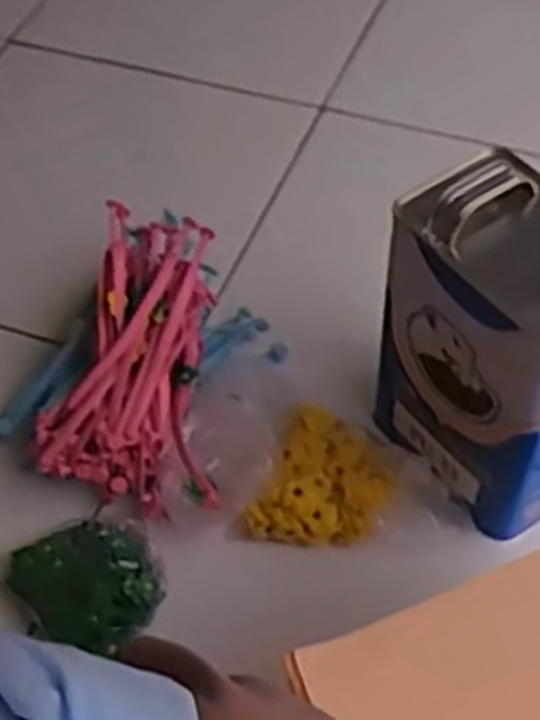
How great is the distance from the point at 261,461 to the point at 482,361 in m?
0.18

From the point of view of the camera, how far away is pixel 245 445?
0.79 metres

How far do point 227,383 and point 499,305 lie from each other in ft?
0.99

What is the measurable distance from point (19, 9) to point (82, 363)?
55.0 centimetres

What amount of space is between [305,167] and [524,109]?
62.5 cm

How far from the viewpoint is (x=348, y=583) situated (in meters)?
0.81

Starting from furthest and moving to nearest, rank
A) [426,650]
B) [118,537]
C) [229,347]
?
[229,347], [118,537], [426,650]

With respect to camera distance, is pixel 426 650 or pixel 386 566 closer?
pixel 426 650

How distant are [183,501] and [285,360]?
0.17 metres

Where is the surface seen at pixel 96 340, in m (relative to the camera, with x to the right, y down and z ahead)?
(-0.137, -0.015, 0.827)

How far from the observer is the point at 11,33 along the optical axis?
1195mm

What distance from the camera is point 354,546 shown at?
80.7 cm

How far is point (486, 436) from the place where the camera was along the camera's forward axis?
0.75 meters

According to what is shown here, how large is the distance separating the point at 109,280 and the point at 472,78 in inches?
34.18

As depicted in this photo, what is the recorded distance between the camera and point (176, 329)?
0.81m

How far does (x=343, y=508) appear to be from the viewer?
81.3 centimetres

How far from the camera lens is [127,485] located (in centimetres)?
79.4

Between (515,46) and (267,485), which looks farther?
(515,46)

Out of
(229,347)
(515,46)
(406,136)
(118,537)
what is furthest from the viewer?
(515,46)

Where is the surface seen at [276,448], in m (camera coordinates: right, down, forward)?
(0.005, 0.069, 0.798)

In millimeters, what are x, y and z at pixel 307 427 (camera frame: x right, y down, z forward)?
(29, 54, 825)

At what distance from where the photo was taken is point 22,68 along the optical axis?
117.1 cm
